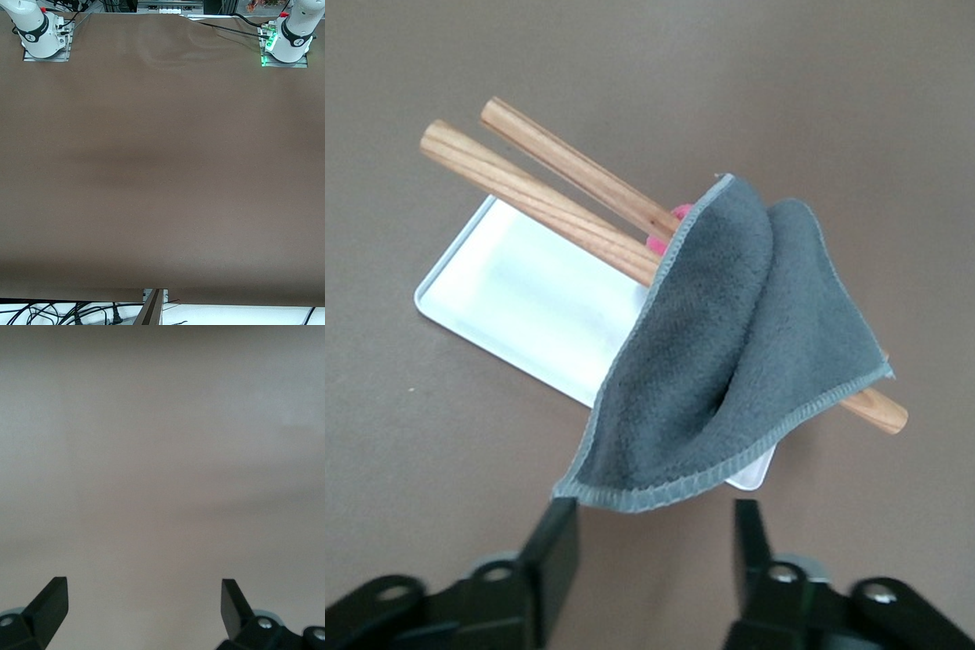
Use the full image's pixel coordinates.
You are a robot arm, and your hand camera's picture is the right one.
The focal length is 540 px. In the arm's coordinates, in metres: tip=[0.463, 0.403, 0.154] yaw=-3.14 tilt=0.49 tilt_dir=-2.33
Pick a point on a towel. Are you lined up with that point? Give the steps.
Towel: at (726, 346)
Going straight down, the gripper lands at: (579, 498)
Offset right in the picture ~ 0.029 m
Offset up in the picture ~ 0.059 m
Picture right, in the arm's axes = (cos(yaw), sin(yaw)) = (cos(-3.14), sin(-3.14)) = (-1.000, -0.002)
Picture up, in the arm's axes = (-sin(yaw), cos(yaw)) = (0.002, -1.000)
Move = offset right * picture right + offset up * picture up = 0.029 * (-1.000, -0.002) + 0.059 * (0.002, -1.000) = (-0.029, -0.059) m
New position = tip + move = (0.463, 0.403) + (-0.029, -0.059) = (0.434, 0.344) m
Length of the move = sqrt((-0.029)**2 + (-0.059)**2) = 0.066 m
Lined up (within 0.02 m)? 0.066 >= 0.02, so no
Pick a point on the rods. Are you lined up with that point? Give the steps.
Rods: at (527, 189)
Going straight down, the gripper lands at: (579, 498)
Offset right in the picture ~ -0.043 m
Offset up in the picture ~ 0.123 m
Picture right, in the arm's axes = (cos(yaw), sin(yaw)) = (cos(-3.14), sin(-3.14)) = (-1.000, -0.002)
Picture up, in the arm's axes = (-sin(yaw), cos(yaw)) = (0.002, -1.000)
Move = offset right * picture right + offset up * picture up = -0.043 * (-1.000, -0.002) + 0.123 * (0.002, -1.000) = (0.043, -0.123) m
New position = tip + move = (0.463, 0.403) + (0.043, -0.123) = (0.506, 0.280) m
Length of the move = sqrt(0.043**2 + (-0.123)**2) = 0.130 m
Lined up (within 0.02 m)? 0.130 >= 0.02, so no
